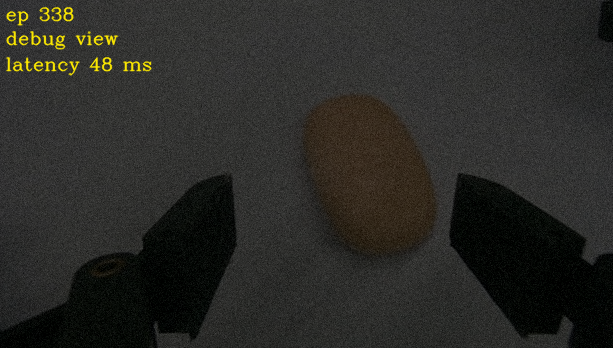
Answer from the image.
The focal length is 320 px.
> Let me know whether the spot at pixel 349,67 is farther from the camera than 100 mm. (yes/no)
Yes
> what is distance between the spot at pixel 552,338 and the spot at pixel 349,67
The spot at pixel 552,338 and the spot at pixel 349,67 are 183 mm apart.
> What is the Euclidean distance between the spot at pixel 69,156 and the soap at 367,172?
A string stretched from the spot at pixel 69,156 to the soap at 367,172 would measure 169 mm.
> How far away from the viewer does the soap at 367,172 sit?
The image puts the soap at 367,172 at a depth of 154 mm.
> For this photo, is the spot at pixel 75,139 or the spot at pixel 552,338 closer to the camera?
Weighing the spot at pixel 75,139 against the spot at pixel 552,338 for camera distance, the nearer is the spot at pixel 552,338.
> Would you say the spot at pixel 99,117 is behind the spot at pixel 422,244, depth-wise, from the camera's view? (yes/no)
Yes
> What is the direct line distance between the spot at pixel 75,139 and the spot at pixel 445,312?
The distance of the spot at pixel 75,139 from the spot at pixel 445,312 is about 222 mm.
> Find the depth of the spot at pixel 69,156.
From the viewpoint of this photo, the spot at pixel 69,156 is 186 mm away.
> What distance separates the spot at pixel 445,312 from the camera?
The camera's distance to the spot at pixel 445,312 comes out to 147 mm.
